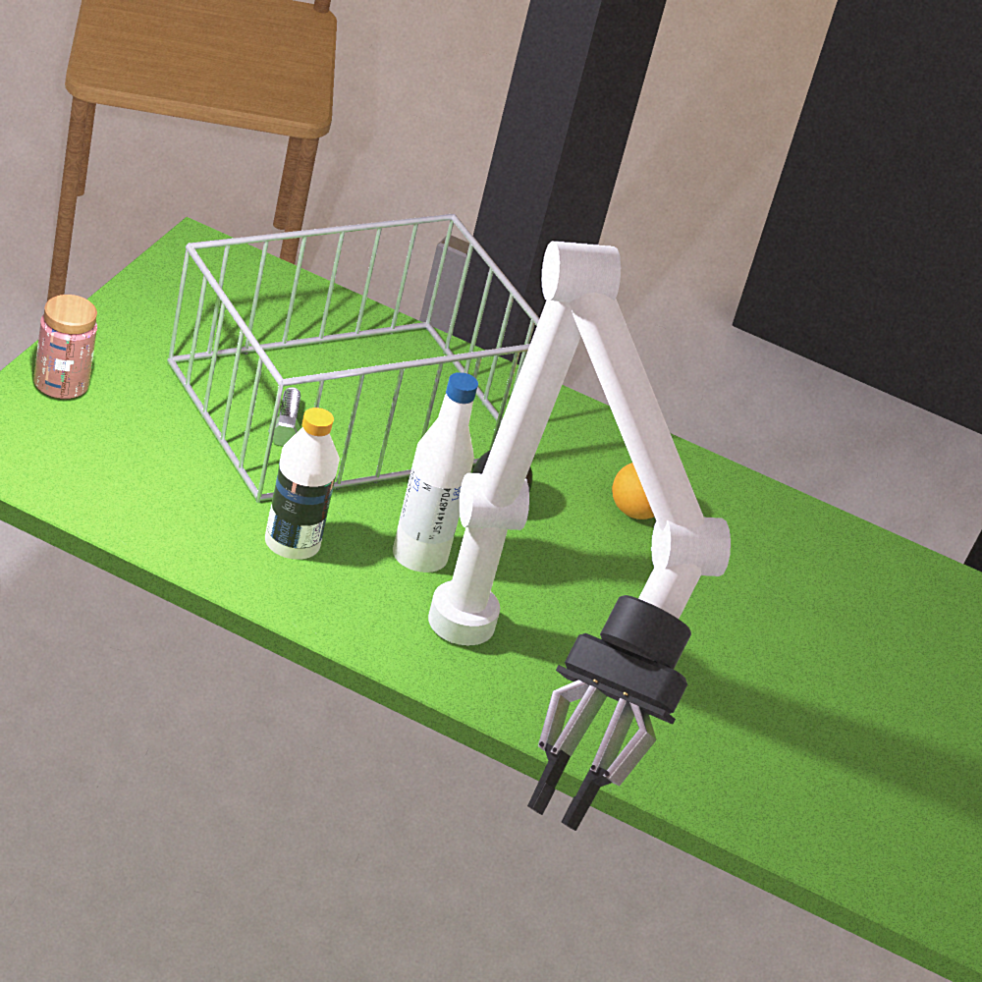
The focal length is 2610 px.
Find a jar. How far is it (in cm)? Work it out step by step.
Location: (66, 347)
Edge pixels: (59, 397), (72, 295)
Size in pixels = √((72 − 59)² + (397 − 295)²) = 103 px
Actual size ≈ 11.3 cm
Distance = focal length × actual size / size in pixels = 2610 × 11.3 / 103 = 286.3 cm
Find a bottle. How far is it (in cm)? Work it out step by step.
Location: (303, 489)
Edge pixels: (277, 477), (332, 489)
Size in pixels = √((332 − 277)² + (489 − 477)²) = 56 px
Actual size ≈ 5.7 cm
Distance = focal length × actual size / size in pixels = 2610 × 5.7 / 56 = 265.7 cm
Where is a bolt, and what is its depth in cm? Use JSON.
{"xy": [287, 417], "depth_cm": 285.7}
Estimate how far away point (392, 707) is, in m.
2.617
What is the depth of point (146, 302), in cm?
302.2
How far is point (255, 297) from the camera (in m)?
2.936
